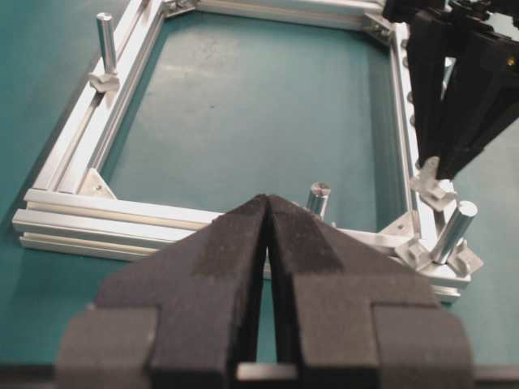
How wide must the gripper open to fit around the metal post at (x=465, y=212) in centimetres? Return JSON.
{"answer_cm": 1.2}
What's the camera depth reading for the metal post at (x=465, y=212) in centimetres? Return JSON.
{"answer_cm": 30.2}
